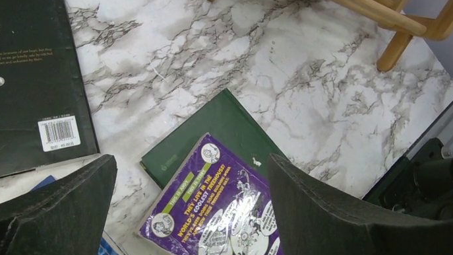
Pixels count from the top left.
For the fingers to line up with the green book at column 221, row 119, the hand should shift 3.1 cm right.
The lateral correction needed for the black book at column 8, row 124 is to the left.
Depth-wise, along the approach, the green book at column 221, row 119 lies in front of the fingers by 15.8 cm.
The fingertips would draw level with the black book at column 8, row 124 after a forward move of 9.8 cm.
